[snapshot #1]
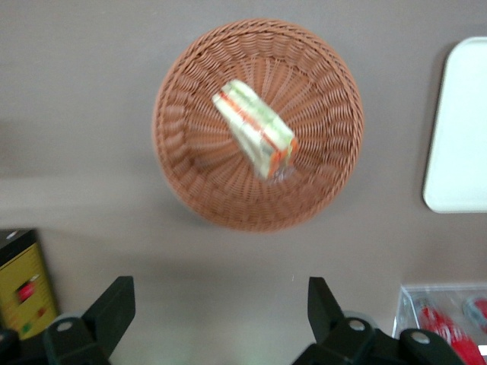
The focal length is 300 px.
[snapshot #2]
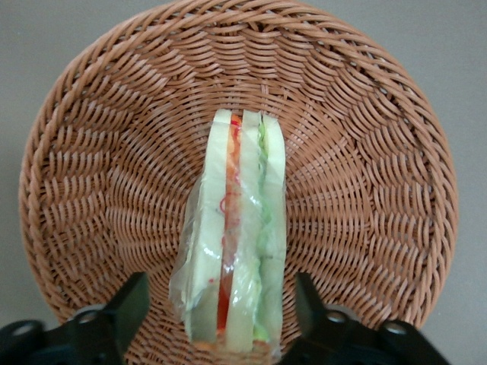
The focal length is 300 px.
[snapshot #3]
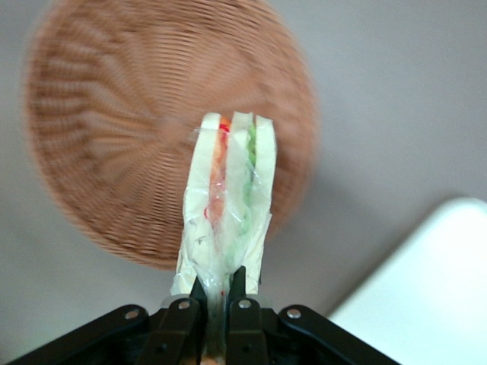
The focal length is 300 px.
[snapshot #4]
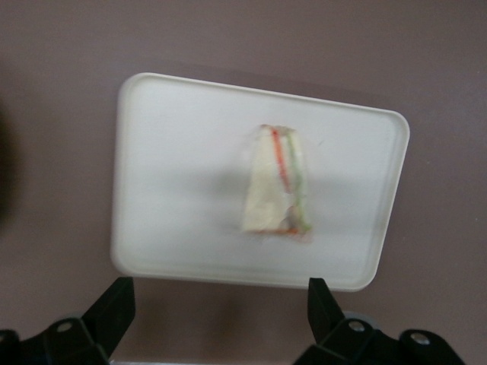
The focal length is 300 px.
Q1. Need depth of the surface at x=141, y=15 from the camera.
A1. 34.6 cm

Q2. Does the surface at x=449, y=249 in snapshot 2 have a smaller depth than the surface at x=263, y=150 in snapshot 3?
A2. no

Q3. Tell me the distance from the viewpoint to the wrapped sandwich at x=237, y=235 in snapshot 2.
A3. 14.5 cm

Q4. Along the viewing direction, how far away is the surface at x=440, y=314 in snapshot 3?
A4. 33.9 cm

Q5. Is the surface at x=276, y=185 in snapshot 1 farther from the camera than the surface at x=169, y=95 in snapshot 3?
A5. yes

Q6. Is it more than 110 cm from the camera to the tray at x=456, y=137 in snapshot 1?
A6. no

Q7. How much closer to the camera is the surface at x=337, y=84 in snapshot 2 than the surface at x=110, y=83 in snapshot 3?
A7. 12.7 cm

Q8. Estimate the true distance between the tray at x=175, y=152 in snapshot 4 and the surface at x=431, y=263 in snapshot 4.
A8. 41.8 cm

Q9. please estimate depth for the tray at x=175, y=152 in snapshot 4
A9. 38.1 cm

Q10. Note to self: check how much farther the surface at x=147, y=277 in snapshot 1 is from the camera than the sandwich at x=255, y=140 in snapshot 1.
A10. 19.1 cm

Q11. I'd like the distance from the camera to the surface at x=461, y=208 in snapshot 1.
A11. 49.7 cm

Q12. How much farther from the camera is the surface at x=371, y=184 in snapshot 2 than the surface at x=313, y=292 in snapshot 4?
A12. 8.9 cm

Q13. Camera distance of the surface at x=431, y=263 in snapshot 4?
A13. 45.3 cm

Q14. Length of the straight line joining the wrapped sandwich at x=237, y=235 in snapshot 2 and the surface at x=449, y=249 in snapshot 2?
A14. 14.3 cm

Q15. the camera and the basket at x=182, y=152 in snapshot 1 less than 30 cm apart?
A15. no

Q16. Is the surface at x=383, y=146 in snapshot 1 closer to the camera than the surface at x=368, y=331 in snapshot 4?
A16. no

